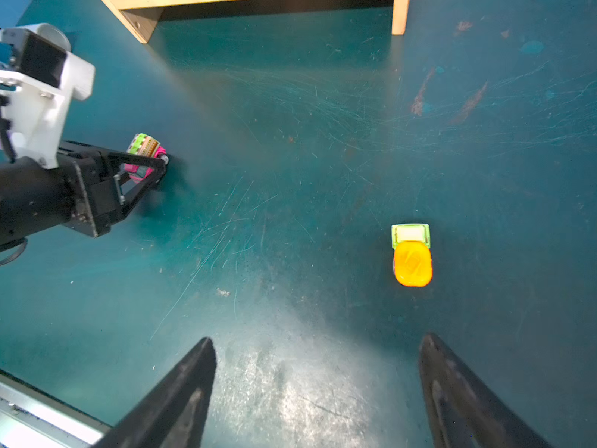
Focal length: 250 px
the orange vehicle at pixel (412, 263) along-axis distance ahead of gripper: 8 centimeters
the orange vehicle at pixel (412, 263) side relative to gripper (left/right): right
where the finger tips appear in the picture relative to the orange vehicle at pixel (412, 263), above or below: below
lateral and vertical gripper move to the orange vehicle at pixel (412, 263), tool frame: right: 7 centimeters, then down: 3 centimeters
